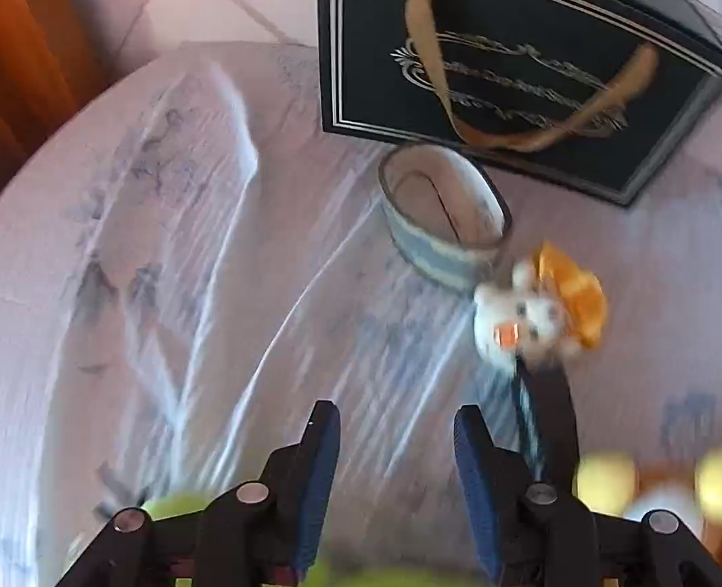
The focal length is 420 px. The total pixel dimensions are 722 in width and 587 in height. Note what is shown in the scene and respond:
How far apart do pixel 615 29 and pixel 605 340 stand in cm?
21.0

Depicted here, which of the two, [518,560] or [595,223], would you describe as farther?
[595,223]

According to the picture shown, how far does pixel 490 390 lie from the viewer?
0.793 feet

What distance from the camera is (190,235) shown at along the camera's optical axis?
0.935ft

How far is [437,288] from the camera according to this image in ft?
0.89

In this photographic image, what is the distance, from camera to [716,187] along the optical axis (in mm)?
335

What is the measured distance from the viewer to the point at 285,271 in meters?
0.27

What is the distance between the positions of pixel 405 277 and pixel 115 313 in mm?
205

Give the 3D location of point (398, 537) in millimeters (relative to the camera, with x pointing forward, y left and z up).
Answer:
(210, -20, -139)

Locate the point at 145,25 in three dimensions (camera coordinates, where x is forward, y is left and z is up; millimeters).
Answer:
(370, 260, 317)

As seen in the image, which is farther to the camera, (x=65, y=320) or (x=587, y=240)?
(x=587, y=240)

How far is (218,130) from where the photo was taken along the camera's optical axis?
1.082ft

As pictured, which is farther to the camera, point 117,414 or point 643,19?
point 117,414

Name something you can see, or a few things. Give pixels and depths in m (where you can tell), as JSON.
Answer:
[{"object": "dark gift bag", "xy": [502, 61], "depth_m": 0.215}, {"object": "tape roll", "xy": [442, 216]}]

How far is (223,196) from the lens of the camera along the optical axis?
0.986 ft

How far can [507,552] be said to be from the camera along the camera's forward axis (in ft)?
0.19

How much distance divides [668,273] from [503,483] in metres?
0.32

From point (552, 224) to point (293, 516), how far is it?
0.30 metres
